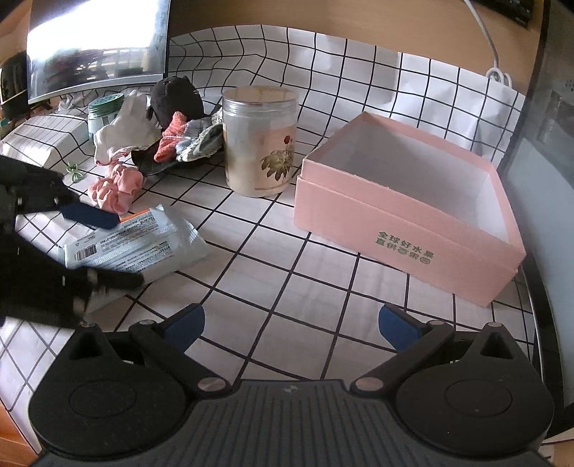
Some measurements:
Of the surface at x=110, y=249 and the surface at x=84, y=285, which lies nearer to the camera?
surface at x=84, y=285
From the camera's point of view, is the surface at x=128, y=237 more than 26 centimeters away? Reply YES or NO.
NO
Which object, the surface at x=267, y=93 or the surface at x=205, y=289, has more distance to the camera?
surface at x=267, y=93
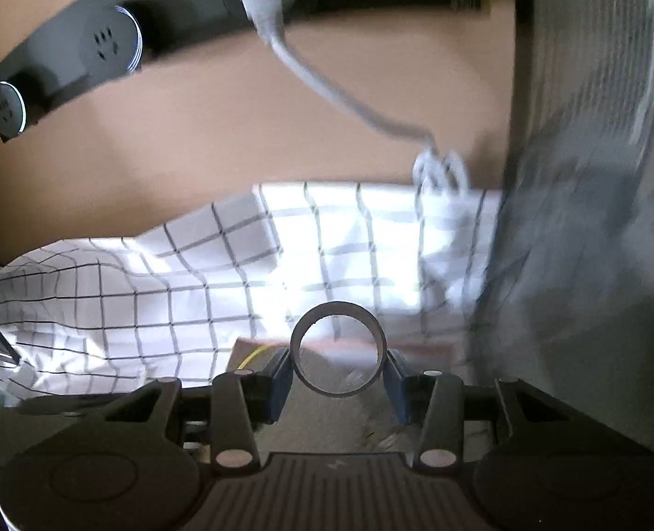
Of the surface at x=113, y=175 and the surface at x=387, y=116, which lies nearer to the camera?
surface at x=387, y=116
From the camera's point of view, is the surface at x=201, y=348 more than 70 centimeters away? Reply YES or NO.
NO
Which object, the surface at x=435, y=230 or the surface at x=536, y=221, has more distance to the camera?
surface at x=435, y=230
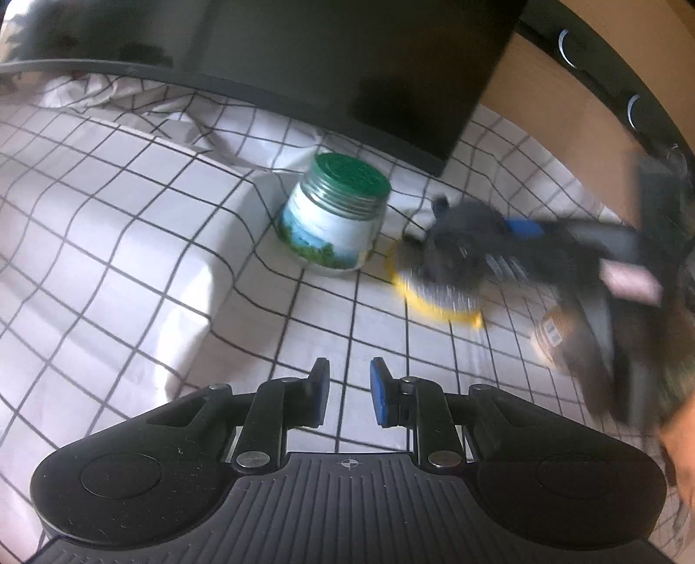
Of the surface at x=161, y=113 and the surface at x=366, y=70, which lies nearer to the camera?
surface at x=366, y=70
From the camera's point of view, is the surface at x=301, y=119 more than 14 centimeters away? Reply YES or NO.
YES
Which object, the surface at x=174, y=209 or the surface at x=192, y=513, has more distance to the camera?
surface at x=174, y=209
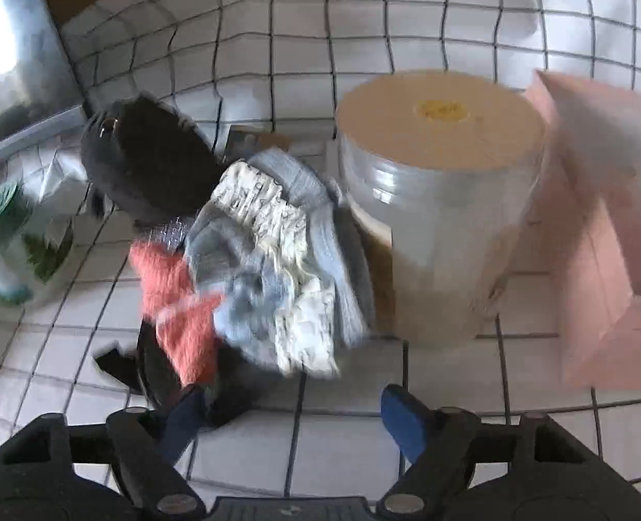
Of the surface at x=205, y=101 and the surface at x=583, y=95, which lies nearer to the camera?
surface at x=583, y=95
From the camera's point of view, is the surface at x=186, y=47 more than 10 centimeters away? Reply YES or NO.
YES
Which object, the surface at x=172, y=446 or the surface at x=202, y=286, has more distance to the camera?
surface at x=202, y=286
